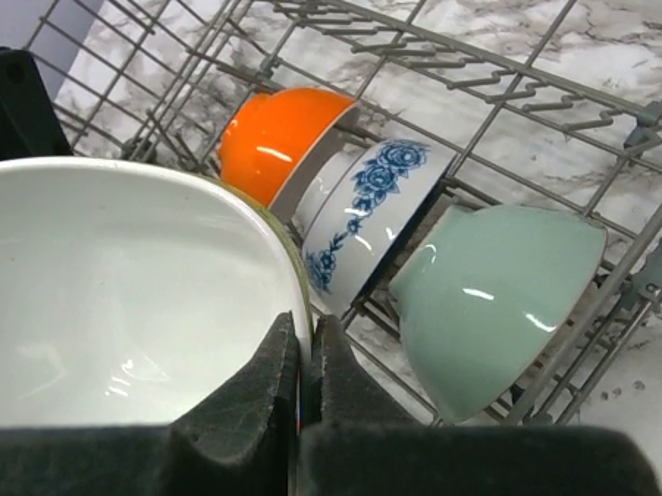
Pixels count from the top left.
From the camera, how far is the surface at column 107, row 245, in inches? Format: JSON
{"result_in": 6.4}

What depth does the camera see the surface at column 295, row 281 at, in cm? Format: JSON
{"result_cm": 12.6}

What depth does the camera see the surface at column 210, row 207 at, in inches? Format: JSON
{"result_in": 5.5}

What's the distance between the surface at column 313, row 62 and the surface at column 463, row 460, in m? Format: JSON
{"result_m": 0.532}

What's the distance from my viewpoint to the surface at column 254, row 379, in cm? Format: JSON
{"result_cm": 9.9}

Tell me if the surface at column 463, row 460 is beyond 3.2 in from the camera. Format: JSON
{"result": false}

